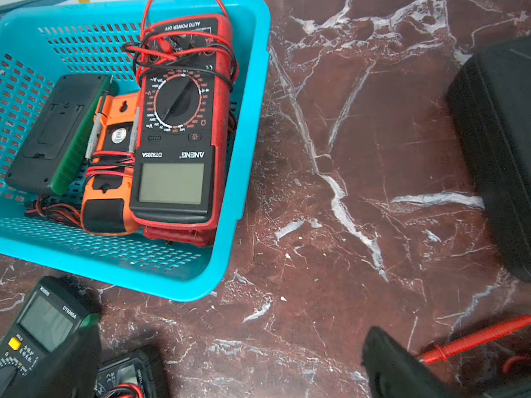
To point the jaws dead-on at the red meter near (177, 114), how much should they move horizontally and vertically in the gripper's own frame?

Roughly 4.7 cm left and 3.0 cm up.

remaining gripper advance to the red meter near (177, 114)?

18.8 cm ahead.

